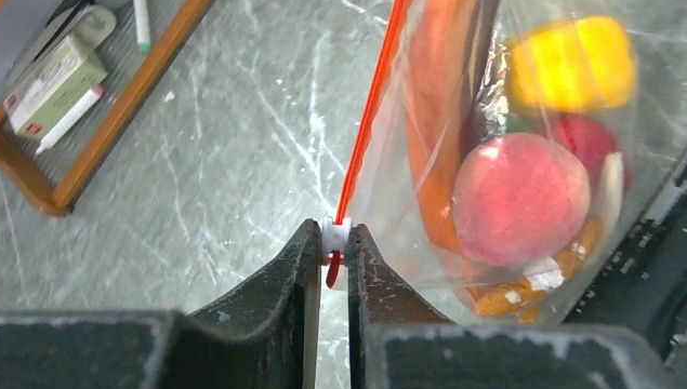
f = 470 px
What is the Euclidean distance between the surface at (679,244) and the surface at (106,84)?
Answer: about 22.4 in
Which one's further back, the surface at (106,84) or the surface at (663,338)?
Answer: the surface at (106,84)
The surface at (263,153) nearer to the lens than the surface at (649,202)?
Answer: no
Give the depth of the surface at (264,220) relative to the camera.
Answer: about 17.2 in
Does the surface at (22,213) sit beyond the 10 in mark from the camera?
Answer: yes
